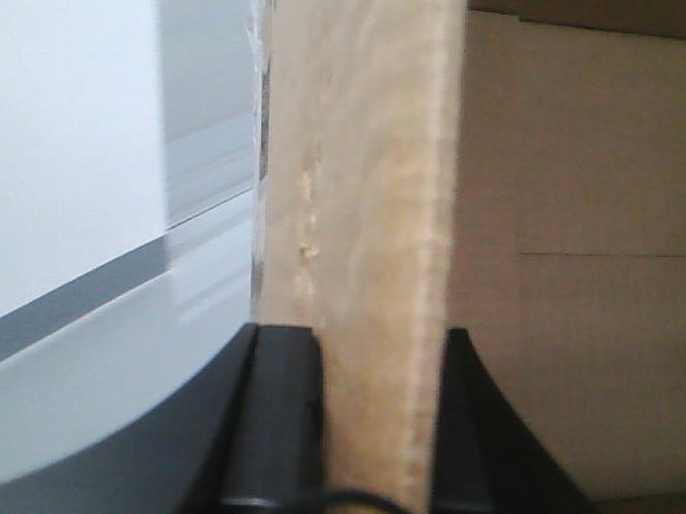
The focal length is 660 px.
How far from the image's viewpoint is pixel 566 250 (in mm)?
356

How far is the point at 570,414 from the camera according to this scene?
1.151ft

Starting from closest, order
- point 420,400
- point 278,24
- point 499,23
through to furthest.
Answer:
point 420,400 < point 278,24 < point 499,23

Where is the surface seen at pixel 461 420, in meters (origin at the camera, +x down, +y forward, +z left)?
(0.020, 0.084, -0.015)

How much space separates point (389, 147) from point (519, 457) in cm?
3.9

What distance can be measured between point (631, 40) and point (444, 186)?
13.61 inches

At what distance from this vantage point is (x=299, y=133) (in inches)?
5.68

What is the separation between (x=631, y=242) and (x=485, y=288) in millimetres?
87

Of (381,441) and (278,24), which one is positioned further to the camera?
(278,24)

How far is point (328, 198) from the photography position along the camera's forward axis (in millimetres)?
110

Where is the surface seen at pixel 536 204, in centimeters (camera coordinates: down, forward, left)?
(-2.9, 35.5, -10.3)

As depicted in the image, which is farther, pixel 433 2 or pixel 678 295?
pixel 678 295

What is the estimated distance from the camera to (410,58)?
2.99 inches

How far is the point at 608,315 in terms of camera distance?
35.6 centimetres

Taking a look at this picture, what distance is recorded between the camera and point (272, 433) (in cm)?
8.3

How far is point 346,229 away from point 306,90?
0.178ft

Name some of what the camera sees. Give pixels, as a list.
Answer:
- dark cable [351, 497]

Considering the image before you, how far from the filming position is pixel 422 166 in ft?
0.237
